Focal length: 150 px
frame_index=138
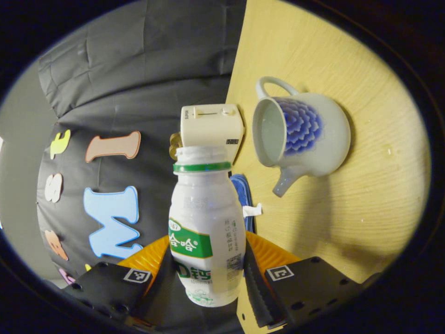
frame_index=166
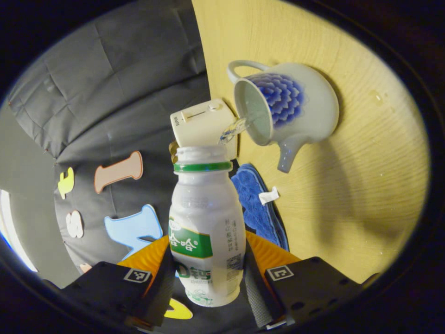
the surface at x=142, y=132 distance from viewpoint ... 65 centimeters
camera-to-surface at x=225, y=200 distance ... 9 centimeters
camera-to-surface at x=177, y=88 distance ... 57 centimeters
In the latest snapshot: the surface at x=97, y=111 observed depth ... 48 centimeters
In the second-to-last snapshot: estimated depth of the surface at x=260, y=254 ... 9 centimeters
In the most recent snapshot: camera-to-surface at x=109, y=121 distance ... 56 centimeters
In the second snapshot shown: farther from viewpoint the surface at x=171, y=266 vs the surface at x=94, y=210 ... the surface at x=94, y=210
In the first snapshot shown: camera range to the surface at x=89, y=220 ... 41 centimeters
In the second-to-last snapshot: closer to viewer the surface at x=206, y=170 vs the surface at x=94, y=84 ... the surface at x=206, y=170
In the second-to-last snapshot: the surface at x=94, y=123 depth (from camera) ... 58 centimeters
